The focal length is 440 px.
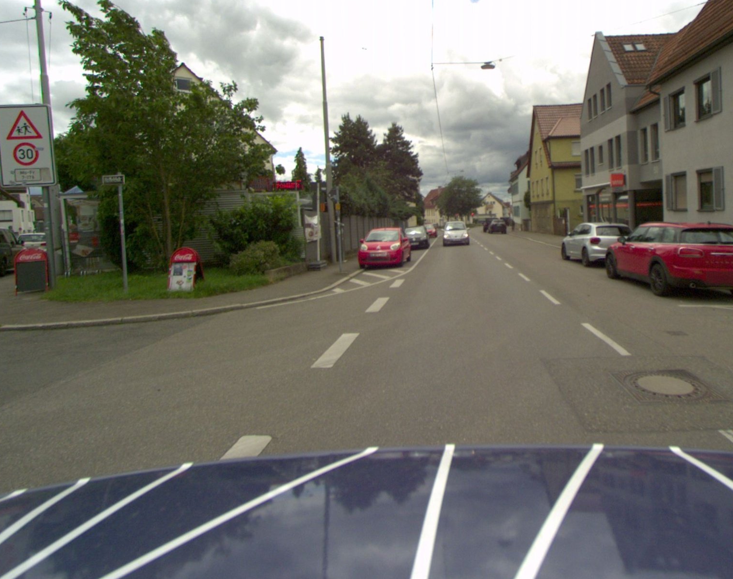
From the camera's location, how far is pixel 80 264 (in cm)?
1809

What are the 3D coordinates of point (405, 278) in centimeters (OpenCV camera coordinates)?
(132, -35, 1345)

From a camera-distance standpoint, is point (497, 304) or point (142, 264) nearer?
point (497, 304)

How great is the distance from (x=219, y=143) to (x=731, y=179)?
15009mm

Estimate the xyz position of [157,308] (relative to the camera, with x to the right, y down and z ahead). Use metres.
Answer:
(-4.15, 0.31, 10.27)

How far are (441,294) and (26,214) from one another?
95.5 metres

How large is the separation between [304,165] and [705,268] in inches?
1965

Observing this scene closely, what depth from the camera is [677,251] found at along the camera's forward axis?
7.04 m

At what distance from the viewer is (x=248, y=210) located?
612 inches

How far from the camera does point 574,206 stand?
33867 millimetres

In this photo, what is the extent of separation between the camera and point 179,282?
36.4 feet

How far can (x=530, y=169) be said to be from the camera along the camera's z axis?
42.7 meters

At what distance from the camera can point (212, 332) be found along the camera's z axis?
8.35 metres

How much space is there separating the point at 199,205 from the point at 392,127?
34.6 m

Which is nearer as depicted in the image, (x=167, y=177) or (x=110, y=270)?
(x=167, y=177)

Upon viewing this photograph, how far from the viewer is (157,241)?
13.0m

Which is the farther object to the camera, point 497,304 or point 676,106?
point 676,106

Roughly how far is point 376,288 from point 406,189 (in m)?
33.9

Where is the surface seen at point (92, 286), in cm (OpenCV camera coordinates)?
(-685, -21, 1308)

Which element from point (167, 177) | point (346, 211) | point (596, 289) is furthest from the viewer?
point (346, 211)

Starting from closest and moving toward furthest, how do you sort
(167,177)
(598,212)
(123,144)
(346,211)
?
(123,144) → (167,177) → (346,211) → (598,212)

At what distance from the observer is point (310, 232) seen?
16.3 metres

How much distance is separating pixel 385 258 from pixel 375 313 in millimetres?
7348
